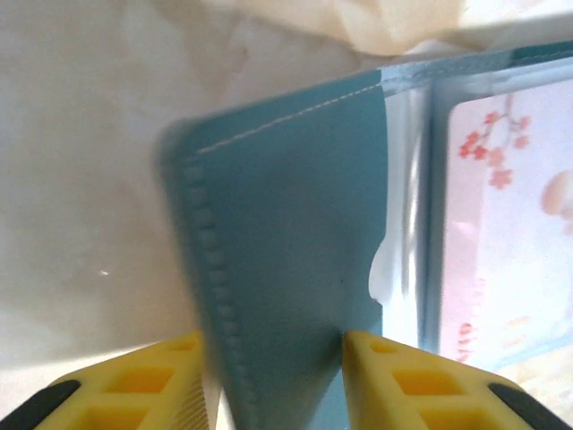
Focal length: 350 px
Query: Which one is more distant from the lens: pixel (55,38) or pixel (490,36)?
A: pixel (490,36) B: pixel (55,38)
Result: A
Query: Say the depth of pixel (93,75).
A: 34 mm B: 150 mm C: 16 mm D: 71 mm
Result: D
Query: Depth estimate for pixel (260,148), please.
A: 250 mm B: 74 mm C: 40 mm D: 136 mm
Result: B
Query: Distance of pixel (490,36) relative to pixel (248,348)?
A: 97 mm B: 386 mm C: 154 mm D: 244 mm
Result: A
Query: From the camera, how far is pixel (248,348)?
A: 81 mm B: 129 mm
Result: A
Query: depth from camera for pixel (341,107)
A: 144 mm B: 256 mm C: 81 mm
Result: C
